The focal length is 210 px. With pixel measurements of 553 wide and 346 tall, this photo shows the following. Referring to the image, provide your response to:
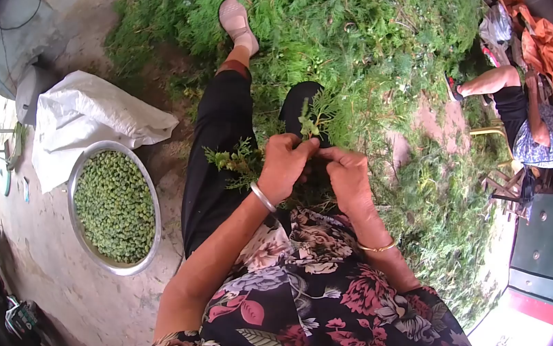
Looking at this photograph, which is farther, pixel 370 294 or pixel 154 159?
pixel 154 159

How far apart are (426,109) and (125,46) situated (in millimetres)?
1408

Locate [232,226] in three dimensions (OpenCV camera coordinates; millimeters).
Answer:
(-59, 73, 275)

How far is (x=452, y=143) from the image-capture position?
80.7 cm

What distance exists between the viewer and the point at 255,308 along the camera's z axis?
0.612 feet

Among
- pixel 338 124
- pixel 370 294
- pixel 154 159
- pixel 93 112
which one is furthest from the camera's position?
pixel 154 159

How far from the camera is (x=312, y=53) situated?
0.657 m

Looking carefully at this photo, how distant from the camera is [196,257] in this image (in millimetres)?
254

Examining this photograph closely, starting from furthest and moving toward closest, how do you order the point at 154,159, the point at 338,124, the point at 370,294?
1. the point at 154,159
2. the point at 338,124
3. the point at 370,294

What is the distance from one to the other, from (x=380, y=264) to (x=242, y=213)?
228mm

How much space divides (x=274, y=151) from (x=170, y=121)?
568 millimetres

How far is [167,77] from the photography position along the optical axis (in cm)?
68.5

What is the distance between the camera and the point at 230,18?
1.782ft

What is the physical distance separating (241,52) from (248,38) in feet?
0.242

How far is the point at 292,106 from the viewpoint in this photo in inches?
16.75

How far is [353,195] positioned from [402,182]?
0.619 meters

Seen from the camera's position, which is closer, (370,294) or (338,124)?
(370,294)

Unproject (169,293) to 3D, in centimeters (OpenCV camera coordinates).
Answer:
(-14.2, 16.3, 22.3)

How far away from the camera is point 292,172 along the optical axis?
30.4 cm

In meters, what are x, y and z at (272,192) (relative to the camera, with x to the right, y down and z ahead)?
(-0.005, 0.027, 0.292)

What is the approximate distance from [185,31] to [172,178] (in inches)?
21.50

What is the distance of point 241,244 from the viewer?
0.901 ft
